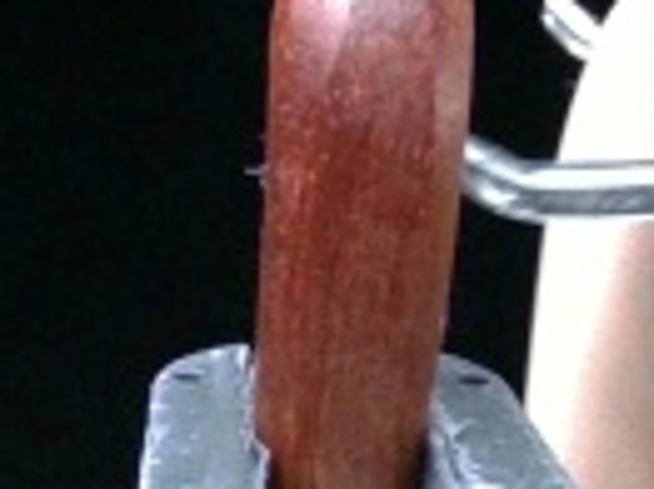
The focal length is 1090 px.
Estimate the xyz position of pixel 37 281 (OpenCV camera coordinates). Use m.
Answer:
(-0.310, 0.040, 1.137)

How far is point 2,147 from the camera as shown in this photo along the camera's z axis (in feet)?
3.512

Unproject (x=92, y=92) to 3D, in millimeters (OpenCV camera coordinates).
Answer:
(-239, -153, 1102)

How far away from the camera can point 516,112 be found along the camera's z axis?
1.396 meters

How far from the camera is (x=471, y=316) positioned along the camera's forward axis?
148.3cm

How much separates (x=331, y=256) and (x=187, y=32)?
108.4 cm

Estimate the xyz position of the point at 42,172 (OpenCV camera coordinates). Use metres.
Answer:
(-0.293, -0.074, 1.102)

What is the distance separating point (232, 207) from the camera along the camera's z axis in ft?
4.035

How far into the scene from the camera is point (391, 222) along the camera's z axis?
8.1 cm

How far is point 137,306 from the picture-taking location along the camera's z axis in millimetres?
1209

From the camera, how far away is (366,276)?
0.081 m

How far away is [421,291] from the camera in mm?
82

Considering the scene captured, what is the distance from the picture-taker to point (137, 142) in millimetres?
1145
